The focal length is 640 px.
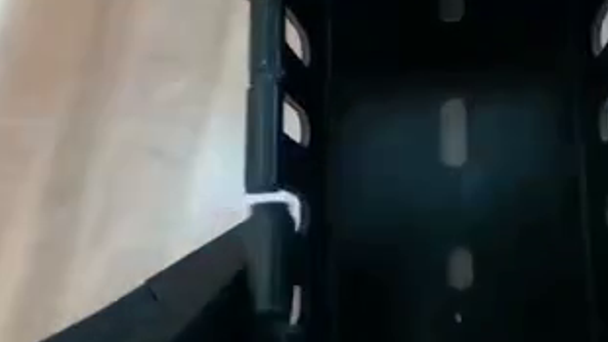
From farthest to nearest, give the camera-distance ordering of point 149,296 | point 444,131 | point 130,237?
point 130,237 → point 444,131 → point 149,296

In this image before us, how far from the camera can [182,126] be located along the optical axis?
0.410ft

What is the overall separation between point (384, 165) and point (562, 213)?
0.03 metres

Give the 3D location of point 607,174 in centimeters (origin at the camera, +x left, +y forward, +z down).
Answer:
(-4.2, 8.2, 0.1)

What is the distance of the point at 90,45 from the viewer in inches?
5.09

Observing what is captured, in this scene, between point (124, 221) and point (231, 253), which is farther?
point (124, 221)

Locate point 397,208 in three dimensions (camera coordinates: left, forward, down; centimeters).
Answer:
(-1.5, 9.8, 0.6)

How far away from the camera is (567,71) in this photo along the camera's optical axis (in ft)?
0.31

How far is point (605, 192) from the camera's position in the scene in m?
0.08

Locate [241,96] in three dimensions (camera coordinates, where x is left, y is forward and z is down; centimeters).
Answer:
(1.1, 12.4, -1.4)

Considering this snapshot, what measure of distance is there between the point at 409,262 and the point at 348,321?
0.042 ft

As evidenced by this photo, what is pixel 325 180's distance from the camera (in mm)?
99

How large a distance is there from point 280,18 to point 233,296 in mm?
34

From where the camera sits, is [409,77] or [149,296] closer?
[149,296]

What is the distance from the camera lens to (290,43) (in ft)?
0.29

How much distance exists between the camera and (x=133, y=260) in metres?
0.12

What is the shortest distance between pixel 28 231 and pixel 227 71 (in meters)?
0.05

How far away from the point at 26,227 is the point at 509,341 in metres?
0.09

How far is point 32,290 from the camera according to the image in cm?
12.5

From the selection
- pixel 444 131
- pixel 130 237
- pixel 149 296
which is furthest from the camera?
pixel 130 237

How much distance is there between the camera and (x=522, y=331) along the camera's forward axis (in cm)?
9.3

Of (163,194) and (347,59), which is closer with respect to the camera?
(347,59)

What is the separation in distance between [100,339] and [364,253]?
0.142 feet
